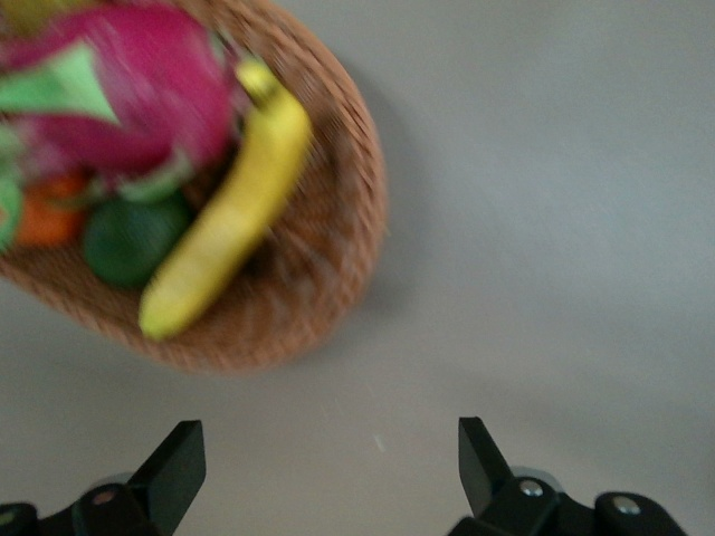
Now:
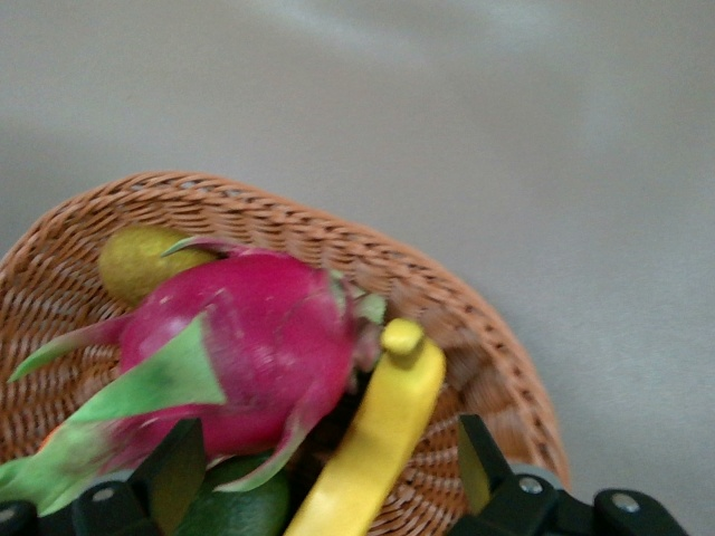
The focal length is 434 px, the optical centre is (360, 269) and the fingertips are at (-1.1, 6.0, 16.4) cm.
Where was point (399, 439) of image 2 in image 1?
[268, 177]
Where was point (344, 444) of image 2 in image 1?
[227, 179]
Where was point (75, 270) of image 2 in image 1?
out of view
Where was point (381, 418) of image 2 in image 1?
[252, 158]
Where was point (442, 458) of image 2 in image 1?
[313, 206]
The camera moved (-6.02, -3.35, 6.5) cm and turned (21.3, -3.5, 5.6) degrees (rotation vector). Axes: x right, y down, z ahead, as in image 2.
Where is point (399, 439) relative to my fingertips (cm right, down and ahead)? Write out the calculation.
In image 1: (268, 177)
Lens distortion: small
With the camera's turn undone = (268, 177) rotated by (-21.3, 3.5, -5.6) degrees = (296, 348)
Shift in x = 296 - 399 = -103 px
Pixels from centre = 296 - 360 = -64 px
Depth = (focal length * move right - pixels from centre * move ahead) / shift = (434 * (-6.02) - (-64) * 6.5) / (-103) = (-2612.68 - (-416)) / (-103) = -2196.68 / (-103) = 21.3 cm
Right of the camera = (x - centre x) * depth / focal length = (399 - 360) * 21.3 / 434 = 1.9 cm
Down from the camera = (y - centre y) * depth / focal length = (439 - 269) * 21.3 / 434 = 8.3 cm
From the fingertips = (right, down, depth) - fingertips = (1.9, 8.3, 21.3) - (-1.1, 6.0, 16.4) = (3.0, 2.3, 4.9) cm
Would the fingertips close on that exact spot? no
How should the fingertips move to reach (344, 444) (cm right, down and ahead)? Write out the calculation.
In image 1: (227, 179)
Lens distortion: small
With the camera's turn undone = (227, 179) rotated by (-21.3, 3.5, -5.6) degrees = (256, 354)
Shift in y = 354 - 444 = -90 px
Pixels from centre = 354 - 269 = 85 px
Depth = (focal length * move down - pixels from centre * move ahead) / shift = (434 * (-3.35) - 85 * 6.5) / (-90) = (-1453.9 - 552.5) / (-90) = -2006.4 / (-90) = 22.3 cm
Right of the camera = (x - centre x) * depth / focal length = (344 - 360) * 22.3 / 434 = -0.8 cm
Down from the camera = (y - centre y) * depth / focal length = (444 - 269) * 22.3 / 434 = 9.0 cm
From the fingertips = (right, down, depth) - fingertips = (-0.8, 9.0, 22.3) - (-1.1, 6.0, 16.4) = (0.3, 3.0, 5.9) cm
Would the fingertips close on that exact spot? no
